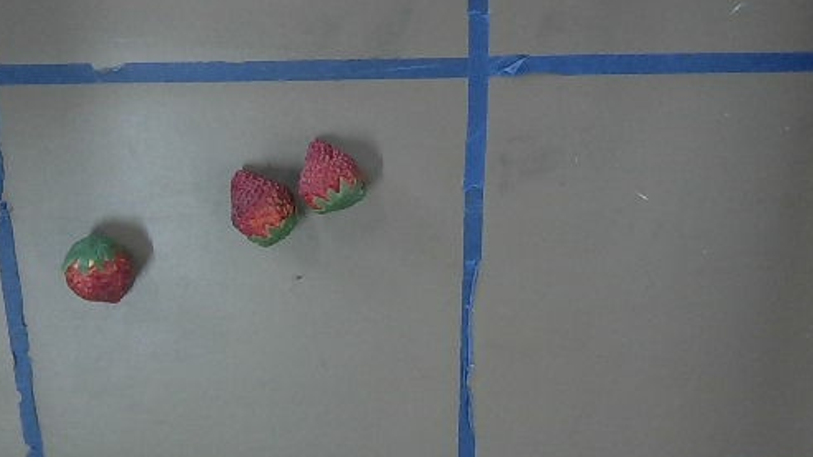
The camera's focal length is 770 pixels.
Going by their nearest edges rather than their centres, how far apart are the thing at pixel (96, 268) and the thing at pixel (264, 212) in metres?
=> 0.059 m
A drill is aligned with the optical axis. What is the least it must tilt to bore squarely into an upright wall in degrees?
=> 73°
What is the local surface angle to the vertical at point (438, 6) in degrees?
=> 90°
